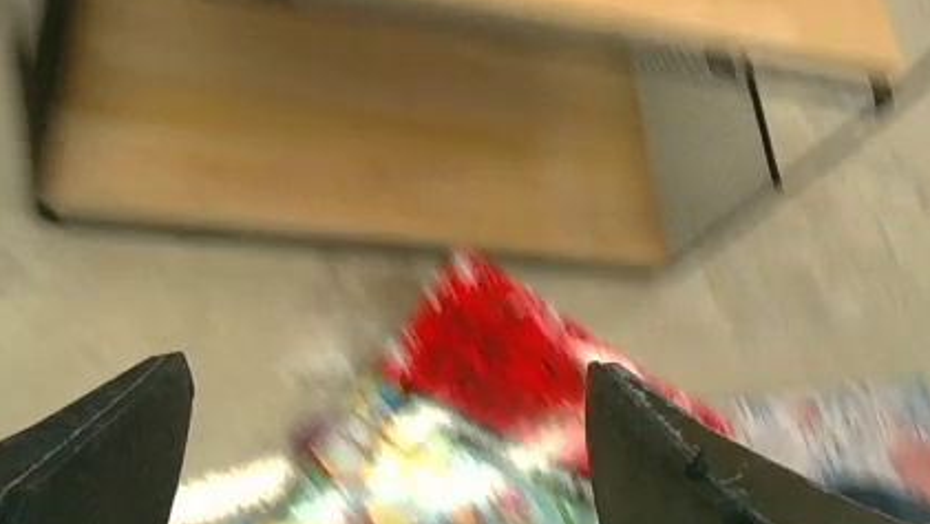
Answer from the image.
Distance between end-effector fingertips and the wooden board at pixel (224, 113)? About 26.4 centimeters from the wooden board at pixel (224, 113).
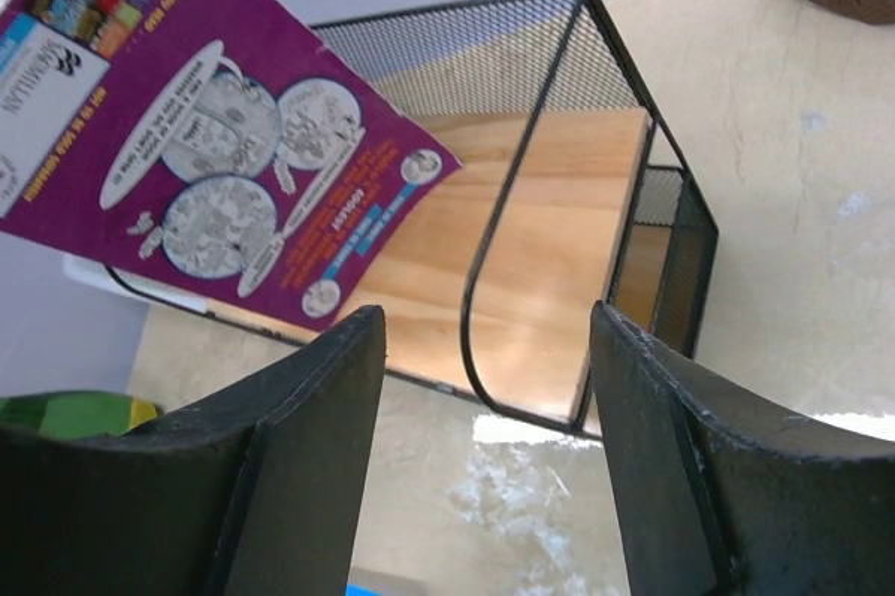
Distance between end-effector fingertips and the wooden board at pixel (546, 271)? About 13.2 centimeters from the wooden board at pixel (546, 271).
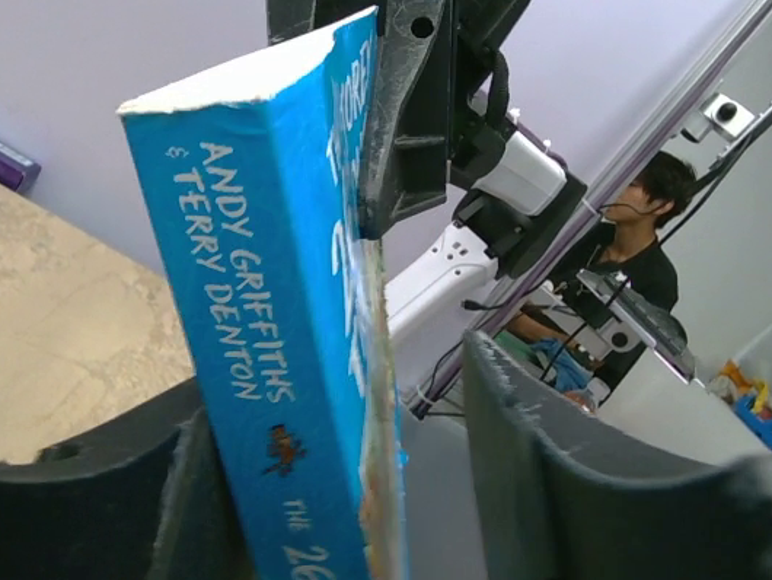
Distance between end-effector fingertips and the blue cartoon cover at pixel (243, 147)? About 8.9 centimeters from the blue cartoon cover at pixel (243, 147).
